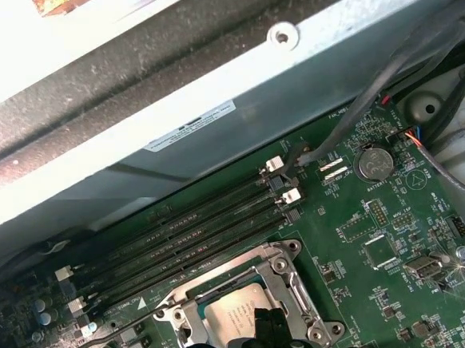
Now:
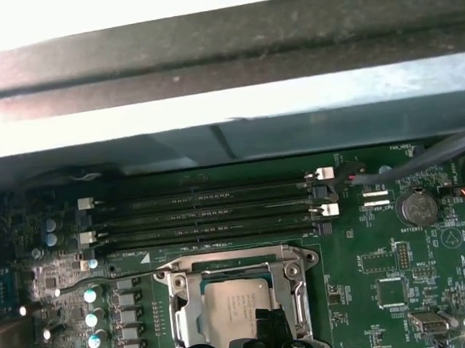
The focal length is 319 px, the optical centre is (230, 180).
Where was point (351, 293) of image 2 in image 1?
[343, 265]
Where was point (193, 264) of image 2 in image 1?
[187, 292]
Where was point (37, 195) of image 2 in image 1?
[19, 281]
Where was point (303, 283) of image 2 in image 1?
[294, 273]
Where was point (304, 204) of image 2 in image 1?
[269, 199]
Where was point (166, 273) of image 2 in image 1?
[165, 310]
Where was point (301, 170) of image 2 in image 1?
[254, 168]
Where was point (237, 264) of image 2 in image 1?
[228, 277]
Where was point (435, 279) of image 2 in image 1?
[416, 224]
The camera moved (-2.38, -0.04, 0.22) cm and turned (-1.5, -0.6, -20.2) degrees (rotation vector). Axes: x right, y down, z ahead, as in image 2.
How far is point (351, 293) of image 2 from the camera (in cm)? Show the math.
In image 1: (343, 265)
Lens distortion: small
With the camera's turn undone = (343, 265) rotated by (1.5, 0.6, 20.2) degrees = (311, 291)
Disparity in x = 311 - 351 = -40 px
Pixels from centre = 311 - 230 = 81 px
Depth = (focal length · move right - pixels from centre · move ahead) / disparity = (319 · (-2.38) - 81 · 0.22) / (-40) = (-759.22 - 17.82) / (-40) = -777.04 / (-40) = 19.4 cm
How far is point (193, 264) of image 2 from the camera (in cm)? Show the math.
In image 1: (187, 292)
Lens distortion: small
With the camera's turn undone = (187, 292) rotated by (1.5, 0.6, 20.2) degrees = (156, 262)
Disparity in x = 156 - 193 = -37 px
Pixels from centre = 156 - 230 = -74 px
Depth = (focal length · move right - pixels from centre · move ahead) / disparity = (319 · (-2.38) - (-74) · 0.22) / (-37) = (-759.22 - (-16.28)) / (-37) = -742.94 / (-37) = 20.1 cm
